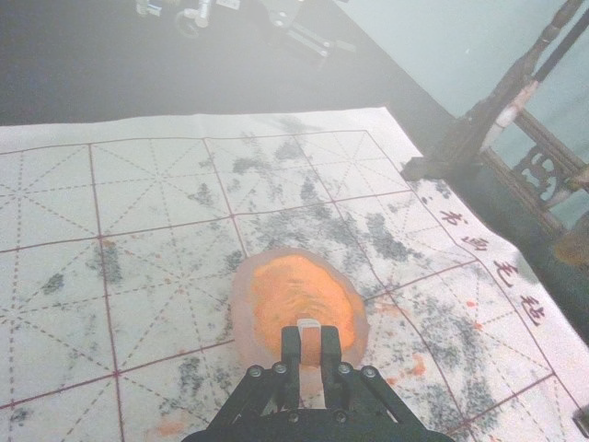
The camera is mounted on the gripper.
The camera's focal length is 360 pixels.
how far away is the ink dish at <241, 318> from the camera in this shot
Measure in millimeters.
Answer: 231 mm
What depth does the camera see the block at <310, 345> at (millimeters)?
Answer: 151 mm
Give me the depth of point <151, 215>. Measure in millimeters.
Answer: 282 mm
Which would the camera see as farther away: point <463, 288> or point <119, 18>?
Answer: point <119, 18>
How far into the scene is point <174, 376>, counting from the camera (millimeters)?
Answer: 213 mm
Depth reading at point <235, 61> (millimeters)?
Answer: 463 mm
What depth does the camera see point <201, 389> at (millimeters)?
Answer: 212 mm
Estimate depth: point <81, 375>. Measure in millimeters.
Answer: 203 mm
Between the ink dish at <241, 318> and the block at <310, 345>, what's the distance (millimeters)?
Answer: 89 mm
